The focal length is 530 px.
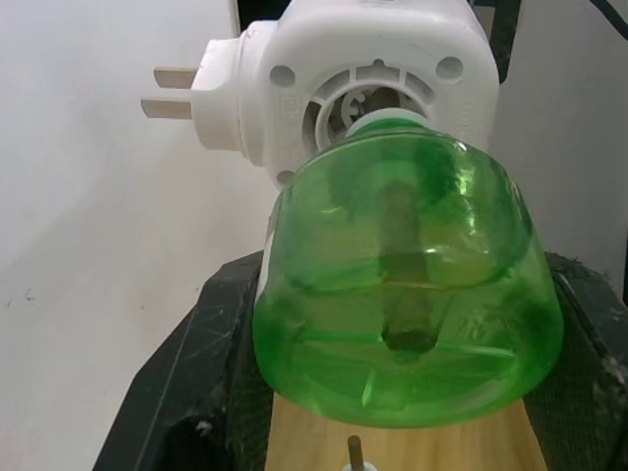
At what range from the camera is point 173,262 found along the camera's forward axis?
12.53 inches

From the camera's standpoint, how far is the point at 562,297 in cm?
7.1

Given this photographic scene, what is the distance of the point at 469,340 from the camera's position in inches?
2.60

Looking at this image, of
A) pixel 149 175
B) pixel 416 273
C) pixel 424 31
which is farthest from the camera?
pixel 149 175

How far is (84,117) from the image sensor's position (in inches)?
9.94

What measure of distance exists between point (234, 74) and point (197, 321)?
65 mm

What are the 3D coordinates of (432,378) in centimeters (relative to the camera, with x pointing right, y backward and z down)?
(1.6, -6.9, 1.9)

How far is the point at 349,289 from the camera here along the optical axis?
0.06 meters

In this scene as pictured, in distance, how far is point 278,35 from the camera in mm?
105

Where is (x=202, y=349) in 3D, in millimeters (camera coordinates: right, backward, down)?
(-14, -67, 14)

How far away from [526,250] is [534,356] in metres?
0.01

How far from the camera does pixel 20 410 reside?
20.8 cm

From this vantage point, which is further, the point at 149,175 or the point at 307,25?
the point at 149,175

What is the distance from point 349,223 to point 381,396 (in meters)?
0.02

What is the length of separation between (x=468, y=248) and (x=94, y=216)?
22.9 cm

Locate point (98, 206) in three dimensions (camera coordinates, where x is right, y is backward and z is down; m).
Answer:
(-0.103, -0.258, -0.014)

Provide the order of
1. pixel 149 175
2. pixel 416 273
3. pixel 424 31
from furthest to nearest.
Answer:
1. pixel 149 175
2. pixel 424 31
3. pixel 416 273

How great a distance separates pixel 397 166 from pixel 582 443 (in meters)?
0.04

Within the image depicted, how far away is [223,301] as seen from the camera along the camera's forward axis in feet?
0.24

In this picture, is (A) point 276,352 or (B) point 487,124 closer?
(A) point 276,352

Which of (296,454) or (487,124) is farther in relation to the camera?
(296,454)

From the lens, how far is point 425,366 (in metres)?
0.07

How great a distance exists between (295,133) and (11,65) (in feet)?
0.52
